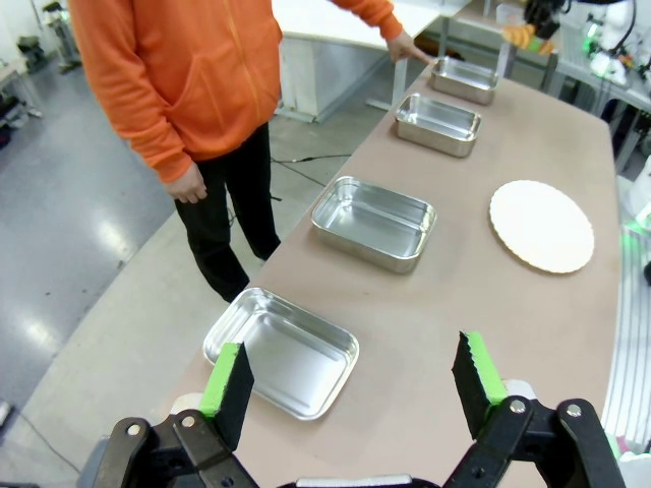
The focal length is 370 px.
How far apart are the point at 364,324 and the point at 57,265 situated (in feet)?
6.523

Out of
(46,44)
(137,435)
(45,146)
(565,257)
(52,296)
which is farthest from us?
(46,44)

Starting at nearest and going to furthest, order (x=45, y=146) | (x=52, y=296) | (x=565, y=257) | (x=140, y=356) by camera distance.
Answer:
(x=565, y=257)
(x=140, y=356)
(x=52, y=296)
(x=45, y=146)

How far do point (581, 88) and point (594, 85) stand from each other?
732 millimetres

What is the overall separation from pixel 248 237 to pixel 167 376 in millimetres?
678

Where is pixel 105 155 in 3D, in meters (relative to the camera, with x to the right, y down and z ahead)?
(-1.601, -0.687, 2.298)

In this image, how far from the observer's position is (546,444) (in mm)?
83

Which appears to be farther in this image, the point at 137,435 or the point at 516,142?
the point at 516,142

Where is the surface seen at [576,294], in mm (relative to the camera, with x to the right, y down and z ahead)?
(432, 77, 531)

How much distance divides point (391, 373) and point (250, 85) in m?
0.646

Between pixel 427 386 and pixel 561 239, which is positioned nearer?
pixel 427 386

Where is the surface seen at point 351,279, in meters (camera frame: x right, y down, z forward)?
(0.041, 0.046, 0.572)

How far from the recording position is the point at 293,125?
2.318 m

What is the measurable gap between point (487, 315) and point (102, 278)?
181.5 centimetres

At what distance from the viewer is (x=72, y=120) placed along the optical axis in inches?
106.21

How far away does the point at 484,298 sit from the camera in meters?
0.540

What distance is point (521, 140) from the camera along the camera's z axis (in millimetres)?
778

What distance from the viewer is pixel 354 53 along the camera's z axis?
2310 mm

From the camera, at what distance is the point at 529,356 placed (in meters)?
0.477

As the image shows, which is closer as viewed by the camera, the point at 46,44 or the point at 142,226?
the point at 142,226

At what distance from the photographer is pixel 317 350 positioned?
0.502 metres

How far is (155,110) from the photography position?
0.593m

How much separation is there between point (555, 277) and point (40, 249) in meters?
2.484
